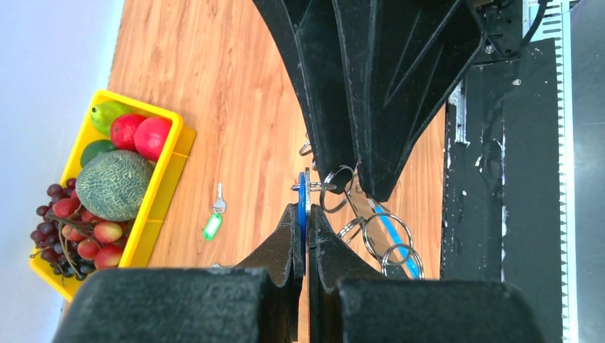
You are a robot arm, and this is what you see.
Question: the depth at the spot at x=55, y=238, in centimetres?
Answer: 53.3

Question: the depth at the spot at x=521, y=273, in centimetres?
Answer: 33.9

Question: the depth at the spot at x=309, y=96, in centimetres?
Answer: 12.6

